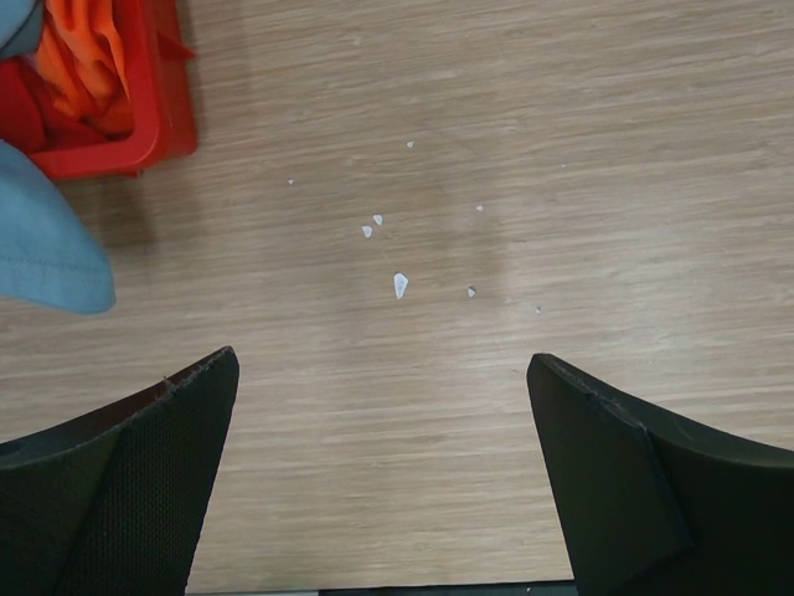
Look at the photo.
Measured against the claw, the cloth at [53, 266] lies left.
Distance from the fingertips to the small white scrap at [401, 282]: 175 mm.
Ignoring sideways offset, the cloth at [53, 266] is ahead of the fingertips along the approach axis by 90 mm.
